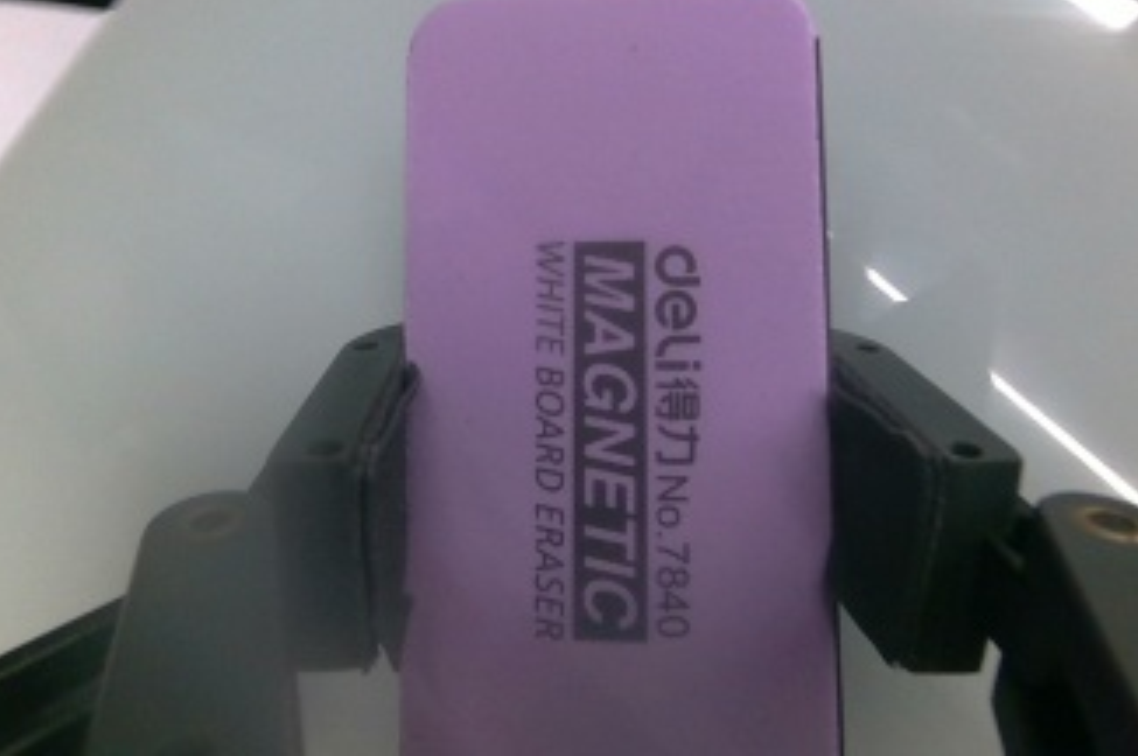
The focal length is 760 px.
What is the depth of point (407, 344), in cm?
8.3
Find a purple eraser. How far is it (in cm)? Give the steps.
Location: (618, 635)
Endpoints: (421, 367), (824, 367)
Apparent size = 824 - 421 = 403 px
Physical size ≈ 4.2 cm
Depth = focal length * physical size / apparent size = 760 * 4.2 / 403 = 7.9 cm
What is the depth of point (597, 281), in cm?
8.0
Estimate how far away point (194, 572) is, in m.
0.06
